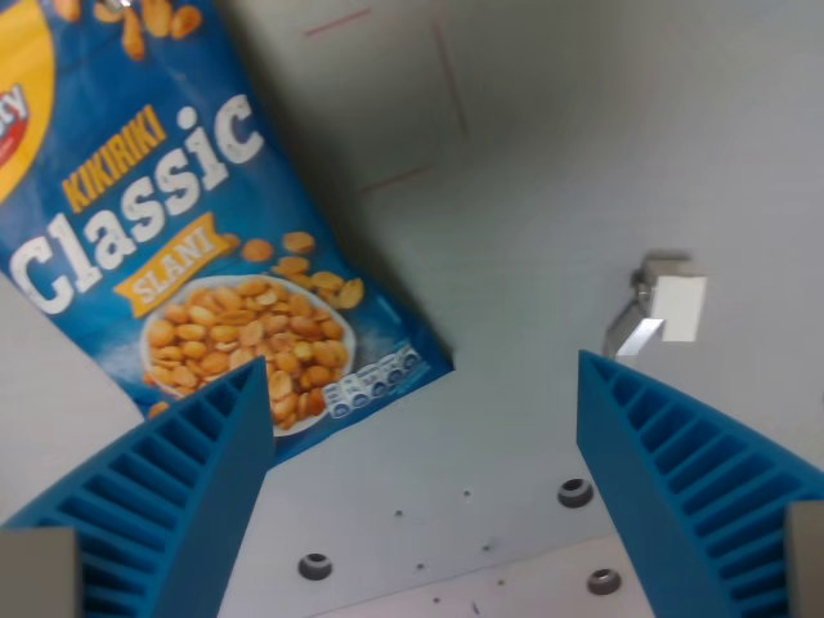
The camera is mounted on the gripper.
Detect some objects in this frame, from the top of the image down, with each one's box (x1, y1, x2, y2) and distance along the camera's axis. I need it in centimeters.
blue peanut bag: [0, 0, 451, 464], 29.7 cm
small white metal bracket: [603, 256, 707, 362], 33.4 cm

